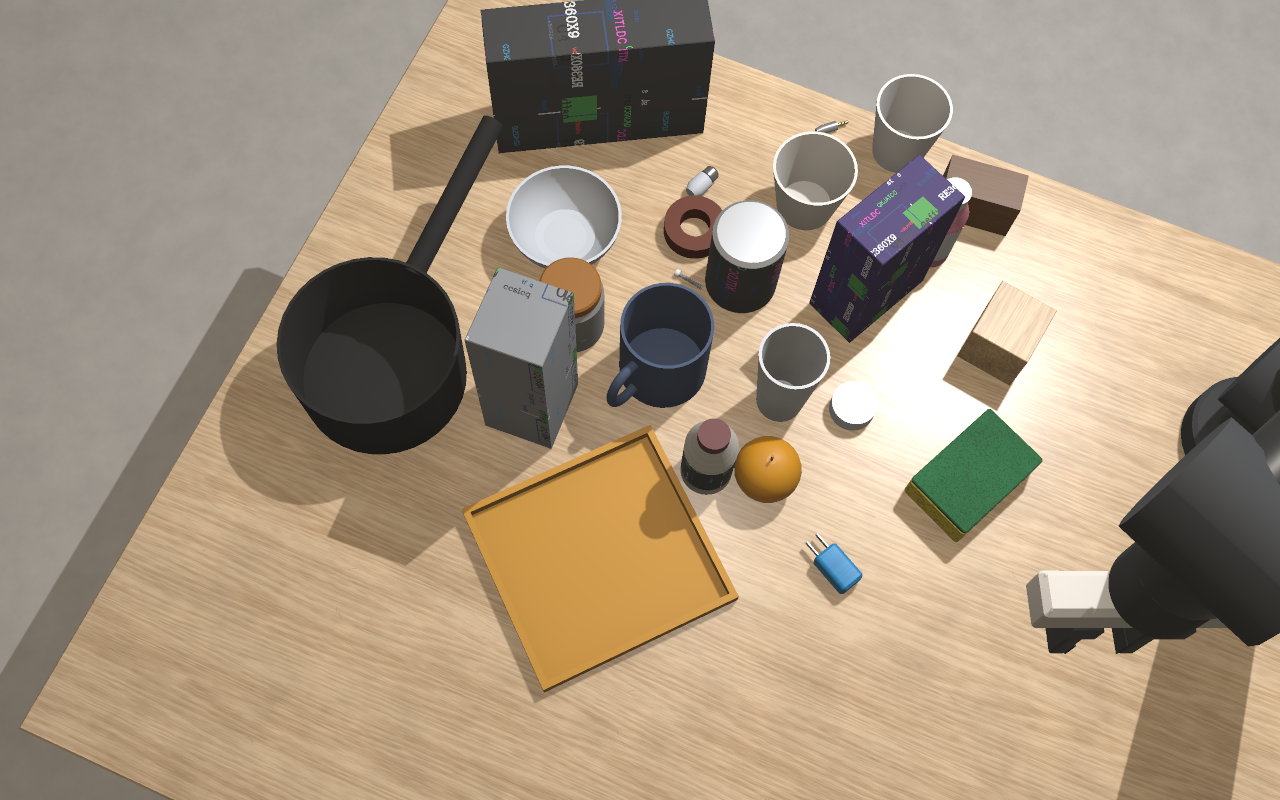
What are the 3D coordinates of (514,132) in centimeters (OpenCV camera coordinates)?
(-13.1, -28.0, 138.8)

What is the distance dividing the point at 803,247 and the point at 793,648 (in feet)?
1.383

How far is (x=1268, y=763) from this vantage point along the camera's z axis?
1.213 metres

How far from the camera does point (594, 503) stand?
1.283m

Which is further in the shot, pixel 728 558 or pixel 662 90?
pixel 662 90

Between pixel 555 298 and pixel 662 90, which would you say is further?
pixel 662 90

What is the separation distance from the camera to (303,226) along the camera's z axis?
214.2 cm

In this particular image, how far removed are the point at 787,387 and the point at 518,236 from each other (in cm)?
33.7

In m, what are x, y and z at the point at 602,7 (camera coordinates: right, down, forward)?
(-0.037, -0.383, 1.296)

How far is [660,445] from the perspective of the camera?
50.89 inches

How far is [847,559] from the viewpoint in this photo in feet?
4.103

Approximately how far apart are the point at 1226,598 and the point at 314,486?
33.01 inches

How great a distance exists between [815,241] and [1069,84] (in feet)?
3.633

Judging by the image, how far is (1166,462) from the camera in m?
1.316

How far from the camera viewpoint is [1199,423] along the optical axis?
1.294 meters

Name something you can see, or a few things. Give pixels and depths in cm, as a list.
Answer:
- cap (853,405): 130.9 cm
- block (990,193): 135.7 cm

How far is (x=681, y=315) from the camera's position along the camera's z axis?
131.2cm

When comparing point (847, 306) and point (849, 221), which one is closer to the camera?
point (849, 221)
